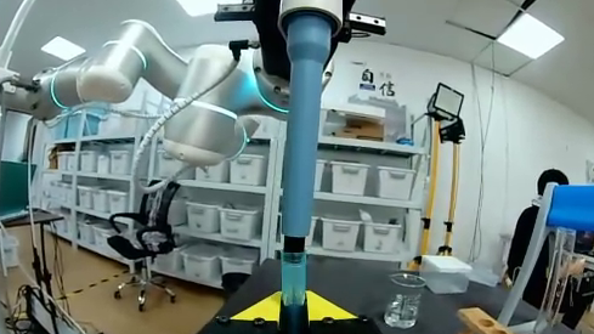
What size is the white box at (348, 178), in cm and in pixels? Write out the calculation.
True size ≈ 24.5 cm
Edges: (333, 177), (365, 180)
Apparent size = sqrt((365 - 333)^2 + (180 - 177)^2) = 32 px
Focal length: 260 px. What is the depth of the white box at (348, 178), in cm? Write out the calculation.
Depth = focal length * true size / apparent size = 260 * 24.5 / 32 = 199.1 cm
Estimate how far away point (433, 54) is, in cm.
220.5
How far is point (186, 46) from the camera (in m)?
2.578
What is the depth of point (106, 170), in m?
2.211
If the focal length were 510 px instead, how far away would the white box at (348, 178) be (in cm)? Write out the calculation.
Depth = focal length * true size / apparent size = 510 * 24.5 / 32 = 390.5 cm
